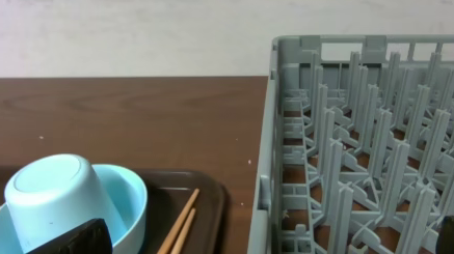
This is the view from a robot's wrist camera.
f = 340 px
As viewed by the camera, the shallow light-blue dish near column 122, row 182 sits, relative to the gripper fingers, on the left.
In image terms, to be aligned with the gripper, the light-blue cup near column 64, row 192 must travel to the right.
